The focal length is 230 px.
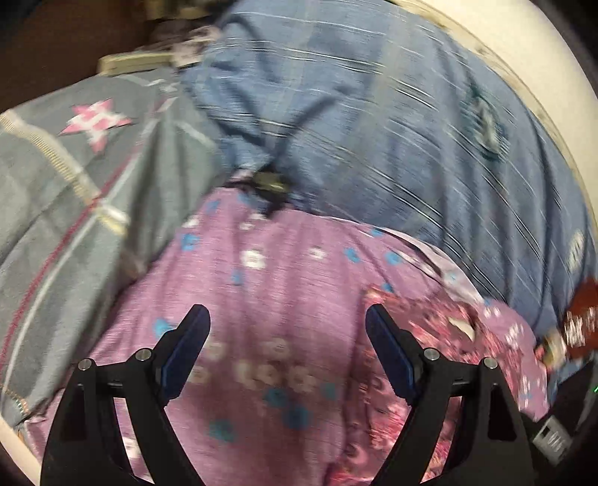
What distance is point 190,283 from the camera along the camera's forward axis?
18.6cm

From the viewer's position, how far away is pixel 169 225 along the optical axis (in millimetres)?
217

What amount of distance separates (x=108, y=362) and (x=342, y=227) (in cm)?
33.2

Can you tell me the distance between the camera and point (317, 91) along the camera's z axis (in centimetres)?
27.9

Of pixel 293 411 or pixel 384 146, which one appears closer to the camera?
pixel 293 411

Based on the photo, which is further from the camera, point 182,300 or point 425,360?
point 182,300

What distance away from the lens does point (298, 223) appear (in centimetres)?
30.5

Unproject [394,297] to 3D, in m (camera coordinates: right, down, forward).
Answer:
(0.131, 0.065, 0.258)

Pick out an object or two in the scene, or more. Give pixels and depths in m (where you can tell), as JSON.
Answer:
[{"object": "bedspread", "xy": [374, 123], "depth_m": 0.285}, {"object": "garment", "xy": [284, 299], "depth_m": 0.218}, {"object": "sheet", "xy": [75, 180]}]

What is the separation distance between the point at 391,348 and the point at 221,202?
8.98 inches

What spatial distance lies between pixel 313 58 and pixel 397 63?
0.431ft

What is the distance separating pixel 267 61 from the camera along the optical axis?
273 mm

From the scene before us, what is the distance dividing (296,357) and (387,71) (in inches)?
15.35

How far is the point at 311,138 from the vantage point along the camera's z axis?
0.307 meters

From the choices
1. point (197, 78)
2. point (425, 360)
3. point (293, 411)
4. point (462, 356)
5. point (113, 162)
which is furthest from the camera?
point (197, 78)

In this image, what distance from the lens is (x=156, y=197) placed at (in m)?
0.209

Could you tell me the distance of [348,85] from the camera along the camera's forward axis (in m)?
0.274

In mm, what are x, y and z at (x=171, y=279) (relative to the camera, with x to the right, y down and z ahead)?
(-103, 31, 185)
